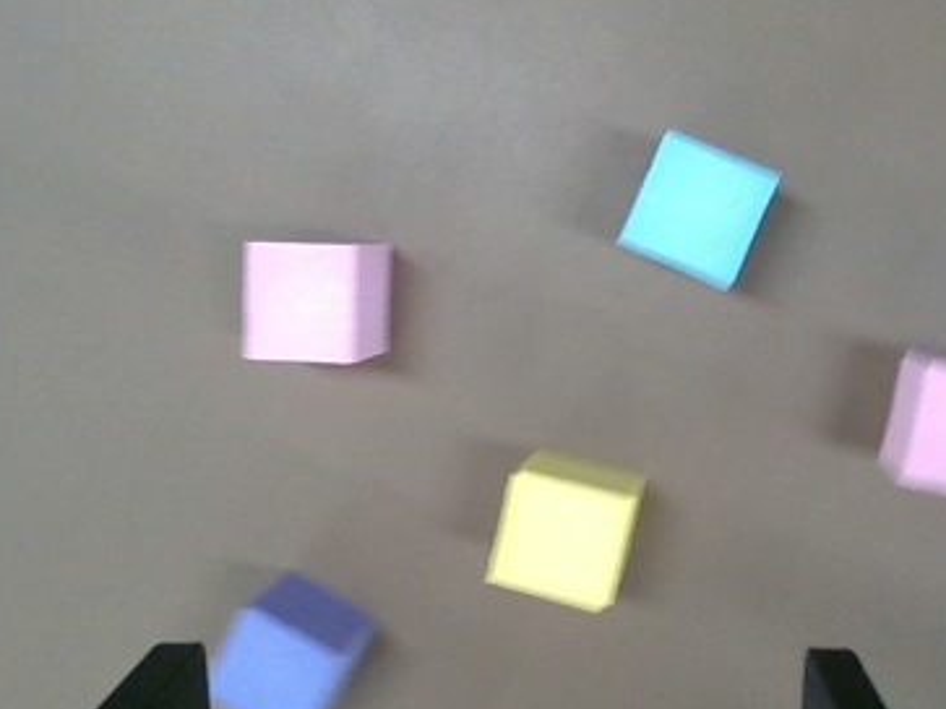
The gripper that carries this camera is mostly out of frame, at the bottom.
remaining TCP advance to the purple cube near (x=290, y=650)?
I'd say 372 mm.
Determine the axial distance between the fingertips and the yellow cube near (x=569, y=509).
351 mm from the fingertips.
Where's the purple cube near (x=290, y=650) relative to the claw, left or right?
Pretty sure it's left.
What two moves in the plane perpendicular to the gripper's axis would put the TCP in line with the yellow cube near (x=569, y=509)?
It's 10 mm right and 64 mm down.
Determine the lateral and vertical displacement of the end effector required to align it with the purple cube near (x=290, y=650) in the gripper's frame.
Move the gripper 142 mm left and 149 mm down.
